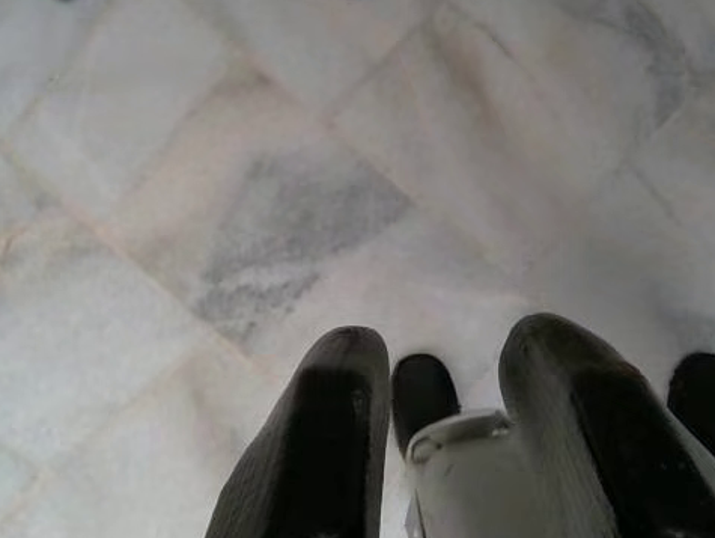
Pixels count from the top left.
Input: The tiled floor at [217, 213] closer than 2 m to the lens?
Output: Yes.
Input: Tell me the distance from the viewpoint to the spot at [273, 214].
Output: Roughly 0.690 m.
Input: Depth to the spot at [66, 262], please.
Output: Roughly 0.696 m.
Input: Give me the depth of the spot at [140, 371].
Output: Roughly 0.676 m.
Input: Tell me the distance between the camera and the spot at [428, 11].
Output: Roughly 0.715 m.
